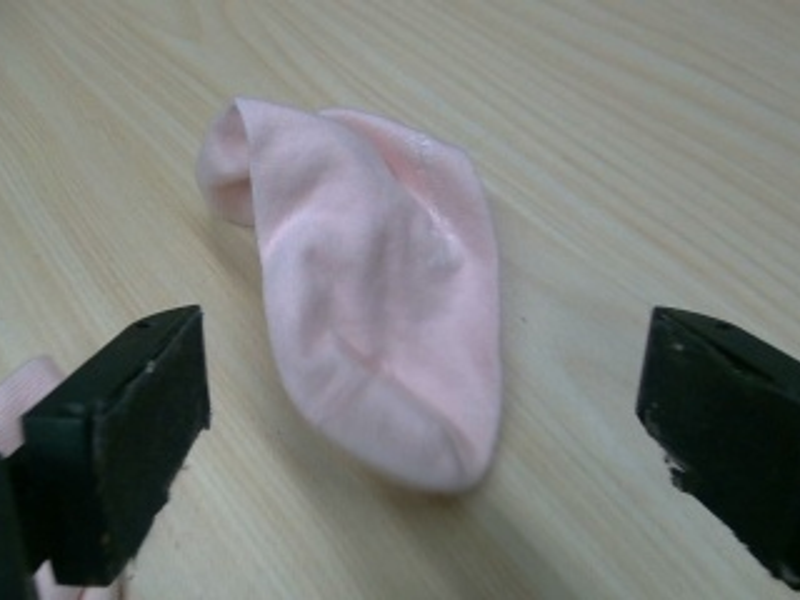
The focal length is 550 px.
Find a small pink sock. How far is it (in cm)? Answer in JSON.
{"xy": [358, 198], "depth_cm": 14.9}
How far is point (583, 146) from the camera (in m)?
0.19
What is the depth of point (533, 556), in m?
0.14
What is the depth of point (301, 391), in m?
0.13
